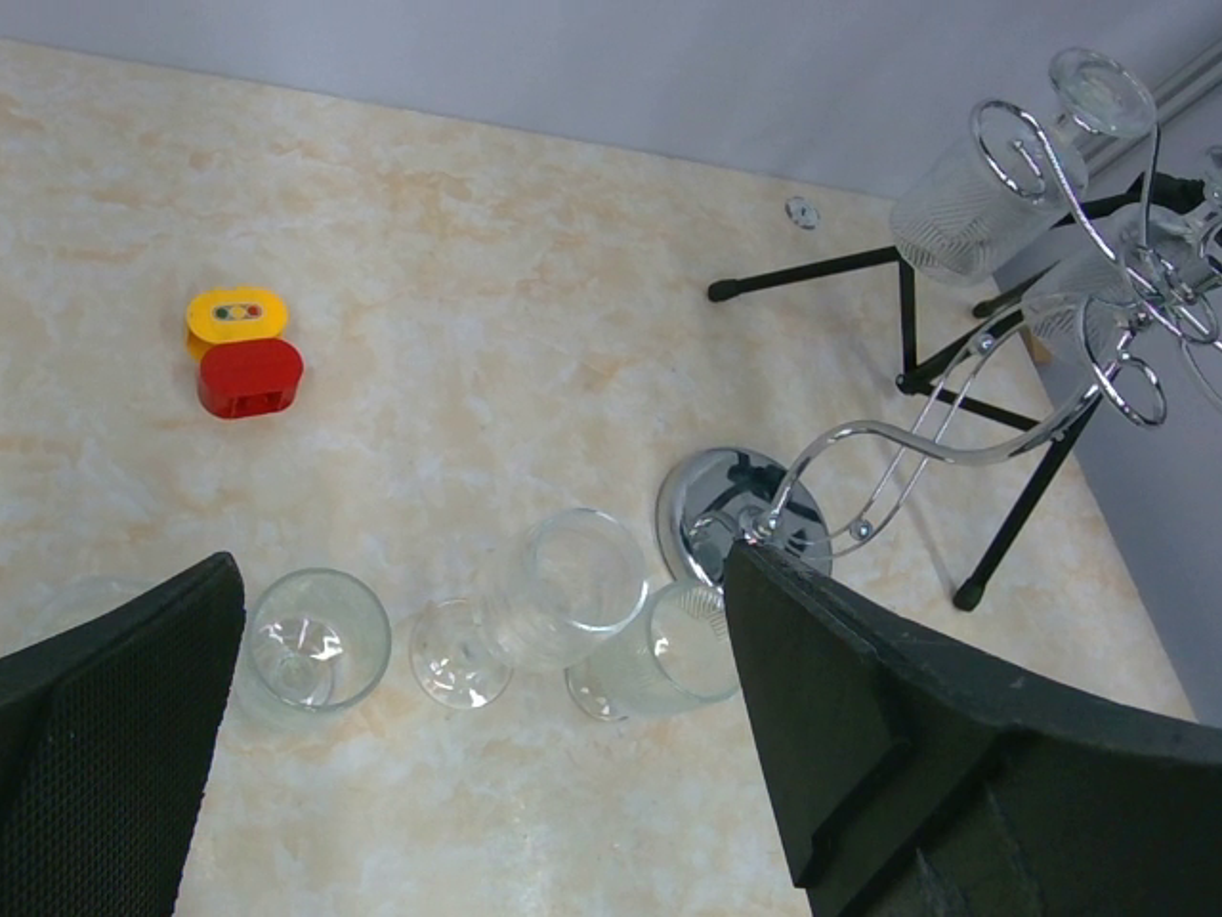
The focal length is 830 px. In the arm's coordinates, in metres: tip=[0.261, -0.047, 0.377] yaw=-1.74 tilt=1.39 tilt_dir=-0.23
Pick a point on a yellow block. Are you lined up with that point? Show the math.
Yellow block: pixel (241, 314)
Spot straight below the gripper: (274, 801)
Error right in the picture ≈ -0.063 m
Error up in the picture ≈ 0.284 m
Picture right, in the arm's axes = (cos(yaw), sin(yaw)) = (cos(-1.74), sin(-1.74)) = (-0.168, -0.986)
Picture up, in the arm's axes = (-sin(yaw), cos(yaw)) = (0.986, -0.168)
Move = error right × picture right + error up × picture up = -0.063 × (-0.168, -0.986) + 0.284 × (0.986, -0.168) = (0.291, 0.014) m
Target = tip + move = (0.261, -0.047) + (0.291, 0.014) = (0.552, -0.033) m
Distance to move = √(0.291² + 0.014²) = 0.291 m
Lined up (within 0.02 m)? 0.291 ≥ 0.02, so no
